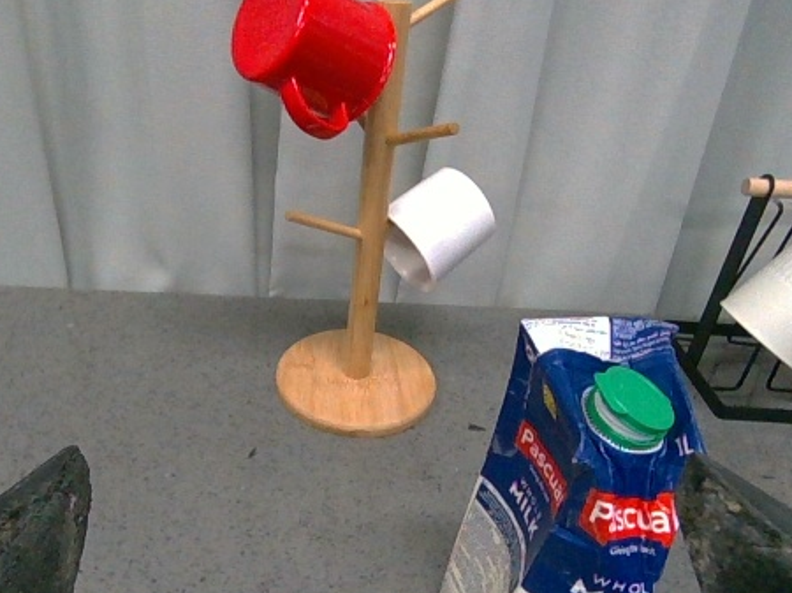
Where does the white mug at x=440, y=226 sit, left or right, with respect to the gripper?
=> right
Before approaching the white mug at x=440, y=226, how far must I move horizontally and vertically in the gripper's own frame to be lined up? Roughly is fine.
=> right by 83 mm, then down by 106 mm
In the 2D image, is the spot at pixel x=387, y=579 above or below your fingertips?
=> below
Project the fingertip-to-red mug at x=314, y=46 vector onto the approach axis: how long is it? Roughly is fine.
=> 327 mm
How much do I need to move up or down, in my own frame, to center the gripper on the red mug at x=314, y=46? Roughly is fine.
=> up by 20 mm
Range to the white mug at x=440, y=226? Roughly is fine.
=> 496 mm
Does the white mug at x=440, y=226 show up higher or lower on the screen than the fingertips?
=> higher
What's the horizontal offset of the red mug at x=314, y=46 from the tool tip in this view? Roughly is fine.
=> left by 7 mm
